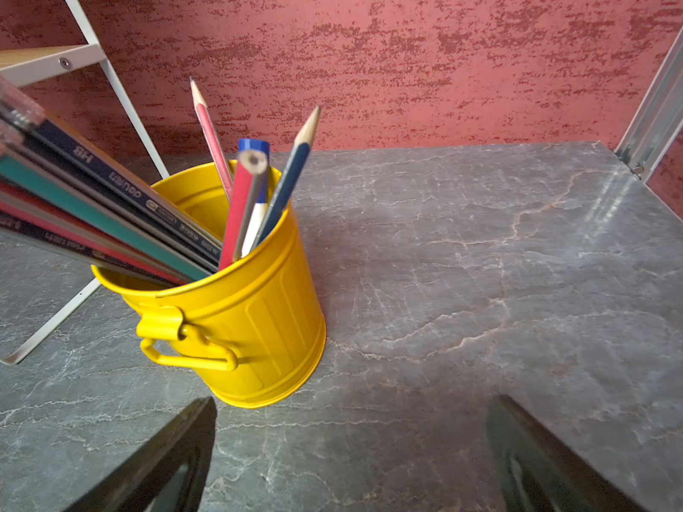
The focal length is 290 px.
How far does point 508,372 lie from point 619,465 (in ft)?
0.198

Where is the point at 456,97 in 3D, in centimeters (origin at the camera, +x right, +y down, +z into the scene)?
(15.3, -19.5, 37.3)

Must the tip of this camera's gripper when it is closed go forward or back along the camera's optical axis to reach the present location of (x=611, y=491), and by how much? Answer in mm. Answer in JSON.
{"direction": "back", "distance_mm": 38}

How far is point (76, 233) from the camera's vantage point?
3.93 inches

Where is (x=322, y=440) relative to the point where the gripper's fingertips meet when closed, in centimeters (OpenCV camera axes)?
(-1.4, 5.3, 7.5)

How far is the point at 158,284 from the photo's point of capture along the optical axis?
138 mm

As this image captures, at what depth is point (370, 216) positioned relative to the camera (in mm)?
308

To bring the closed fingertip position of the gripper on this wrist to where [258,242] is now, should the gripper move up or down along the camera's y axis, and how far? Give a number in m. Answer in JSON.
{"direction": "up", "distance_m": 0.055}

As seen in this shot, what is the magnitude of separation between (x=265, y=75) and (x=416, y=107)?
212mm

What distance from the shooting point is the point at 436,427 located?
169 mm

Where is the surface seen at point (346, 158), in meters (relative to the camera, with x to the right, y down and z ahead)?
(0.007, -0.129, 0.401)

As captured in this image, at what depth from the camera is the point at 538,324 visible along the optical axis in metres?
0.203

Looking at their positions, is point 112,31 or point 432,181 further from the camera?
point 112,31

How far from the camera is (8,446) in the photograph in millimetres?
192

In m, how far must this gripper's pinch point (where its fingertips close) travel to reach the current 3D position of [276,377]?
0.085

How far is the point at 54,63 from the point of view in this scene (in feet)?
0.746

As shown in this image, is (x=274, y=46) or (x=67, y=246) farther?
(x=274, y=46)

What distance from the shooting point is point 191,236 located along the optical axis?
138 mm

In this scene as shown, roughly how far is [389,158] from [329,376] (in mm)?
287

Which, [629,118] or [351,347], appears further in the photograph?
[629,118]

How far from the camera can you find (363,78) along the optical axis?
376mm

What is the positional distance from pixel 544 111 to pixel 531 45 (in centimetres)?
8.0

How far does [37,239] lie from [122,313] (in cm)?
19.7

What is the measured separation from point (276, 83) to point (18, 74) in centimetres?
25.8

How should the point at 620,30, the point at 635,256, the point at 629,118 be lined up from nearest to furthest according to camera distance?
the point at 635,256 → the point at 620,30 → the point at 629,118

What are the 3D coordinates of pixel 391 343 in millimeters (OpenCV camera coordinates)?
(36, 58, 208)

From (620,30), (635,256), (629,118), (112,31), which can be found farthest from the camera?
(112,31)
